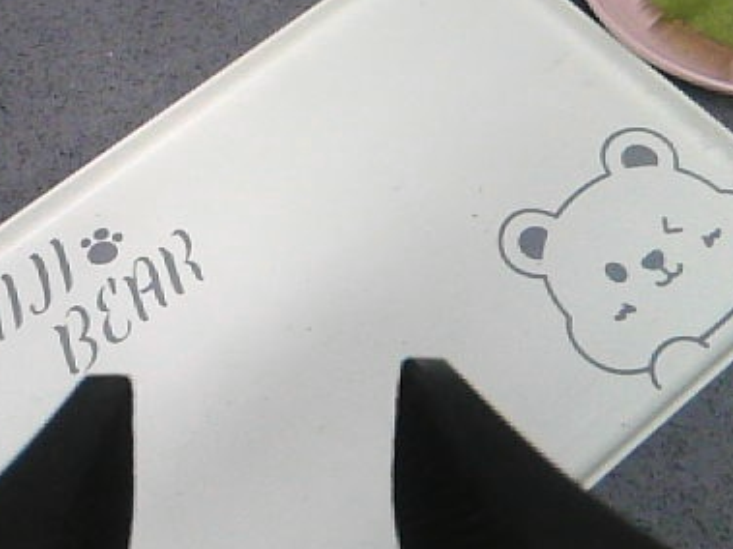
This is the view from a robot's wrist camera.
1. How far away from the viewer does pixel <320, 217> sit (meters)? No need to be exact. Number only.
0.45
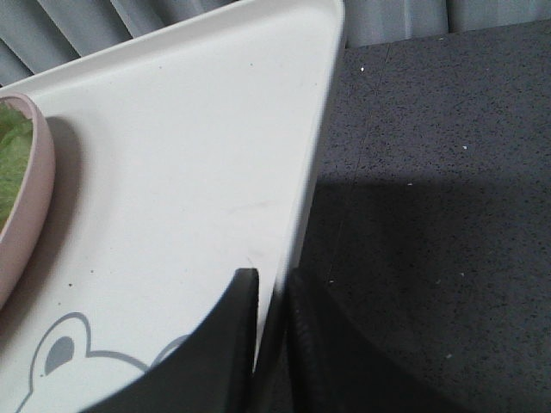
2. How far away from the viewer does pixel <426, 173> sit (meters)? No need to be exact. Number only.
0.35
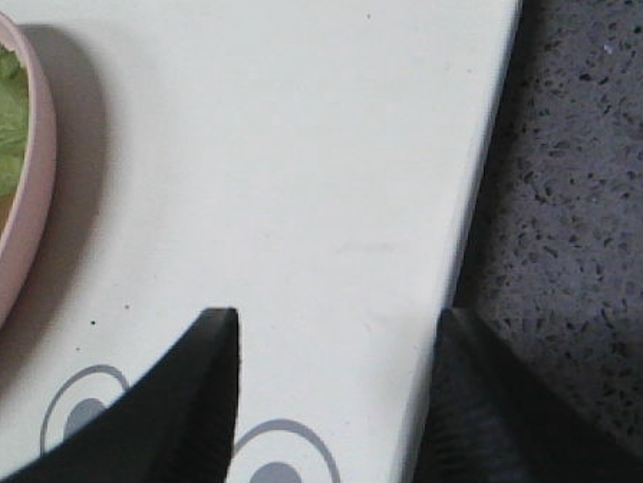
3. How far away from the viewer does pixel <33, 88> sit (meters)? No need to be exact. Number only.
0.24
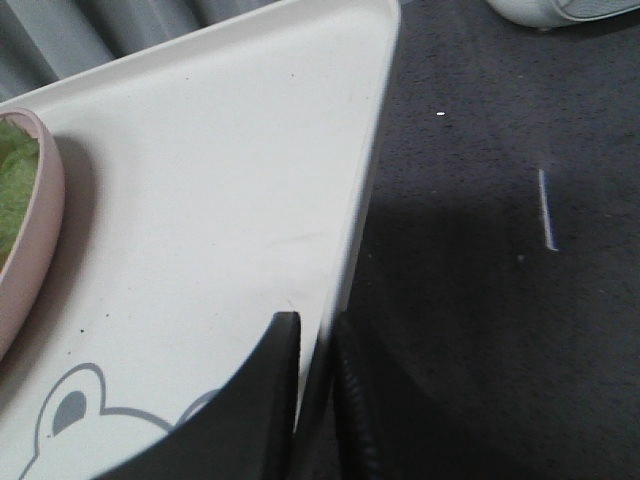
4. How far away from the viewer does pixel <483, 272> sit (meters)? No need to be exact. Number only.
0.31
